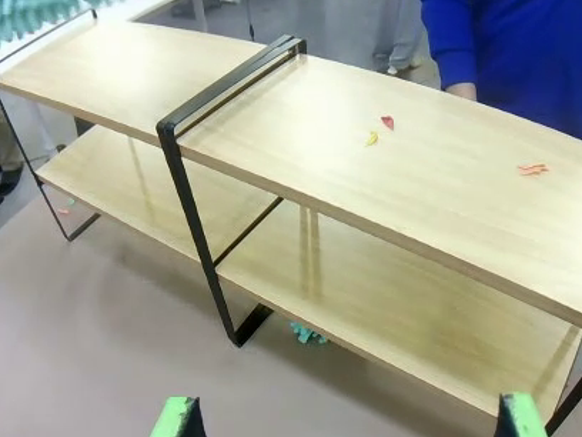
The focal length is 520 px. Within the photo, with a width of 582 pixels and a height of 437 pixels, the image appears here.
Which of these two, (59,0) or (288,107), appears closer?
(59,0)

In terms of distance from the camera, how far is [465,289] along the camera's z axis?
1.870ft

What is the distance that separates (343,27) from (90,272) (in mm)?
2732

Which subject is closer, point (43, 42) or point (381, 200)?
point (381, 200)

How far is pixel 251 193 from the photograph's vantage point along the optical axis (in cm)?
74.1

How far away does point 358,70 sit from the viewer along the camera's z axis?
56.5cm

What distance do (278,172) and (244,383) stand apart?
397mm

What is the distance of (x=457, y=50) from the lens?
0.729 m

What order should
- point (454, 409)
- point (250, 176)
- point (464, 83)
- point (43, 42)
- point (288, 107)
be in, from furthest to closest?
point (43, 42) → point (464, 83) → point (454, 409) → point (288, 107) → point (250, 176)

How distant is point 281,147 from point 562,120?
1.654 ft

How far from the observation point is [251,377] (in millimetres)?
724

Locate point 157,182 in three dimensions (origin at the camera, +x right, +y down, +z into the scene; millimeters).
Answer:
(-209, -59, 795)

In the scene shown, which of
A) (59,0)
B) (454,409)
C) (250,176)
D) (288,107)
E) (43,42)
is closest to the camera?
(59,0)

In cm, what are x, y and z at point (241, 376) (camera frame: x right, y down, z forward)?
(-7.4, 22.7, 72.6)

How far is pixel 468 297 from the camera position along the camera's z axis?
0.560m

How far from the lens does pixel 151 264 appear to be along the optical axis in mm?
927

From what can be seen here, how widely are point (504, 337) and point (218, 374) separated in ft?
1.364

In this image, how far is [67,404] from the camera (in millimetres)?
713

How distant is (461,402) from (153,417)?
442 mm

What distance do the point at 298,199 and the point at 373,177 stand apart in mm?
63

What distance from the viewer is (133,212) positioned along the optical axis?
0.745 meters

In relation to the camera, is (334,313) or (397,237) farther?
(334,313)

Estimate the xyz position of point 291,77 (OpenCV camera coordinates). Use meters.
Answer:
(-0.001, -0.157, 0.563)
